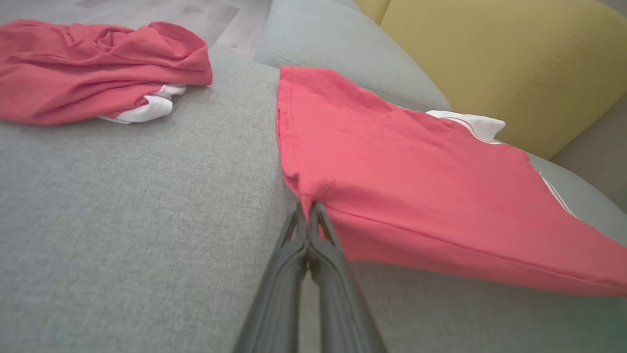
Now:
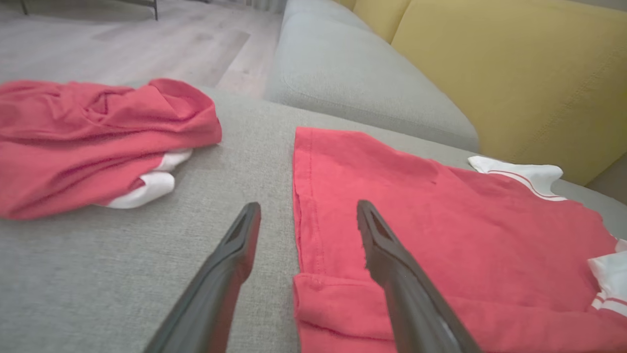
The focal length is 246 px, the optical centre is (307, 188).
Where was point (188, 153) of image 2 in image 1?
[182, 88]
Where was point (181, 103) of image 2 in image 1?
[177, 44]
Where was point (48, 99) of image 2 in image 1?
[61, 30]
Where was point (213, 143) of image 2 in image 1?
[204, 84]
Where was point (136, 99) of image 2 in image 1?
[139, 36]
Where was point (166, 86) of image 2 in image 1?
[164, 29]
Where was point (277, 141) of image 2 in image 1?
[261, 89]
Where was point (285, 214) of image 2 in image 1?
[266, 140]
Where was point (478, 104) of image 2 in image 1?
[455, 82]
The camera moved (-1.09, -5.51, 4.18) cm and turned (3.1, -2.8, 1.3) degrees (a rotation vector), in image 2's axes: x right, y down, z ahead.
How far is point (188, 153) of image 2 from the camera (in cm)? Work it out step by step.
Match in image 1: (182, 88)
Lens distortion: small
Corrected for the turn = (182, 88) rotated by (-3.1, 2.8, -1.3) degrees = (197, 108)
Disparity in y = 108 − 153 = -45 px
Pixels from centre = 108 − 188 = -80 px
Depth = (focal length × move down − pixels from centre × move ahead) / disparity = (246 × (-5.51) − (-80) × 4.18) / (-45) = (-1355.46 − (-334.4)) / (-45) = -1021.06 / (-45) = 22.7 cm
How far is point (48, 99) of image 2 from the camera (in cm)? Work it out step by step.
Match in image 1: (61, 30)
Lens distortion: too large to triangulate
Depth ≈ 17.8 cm
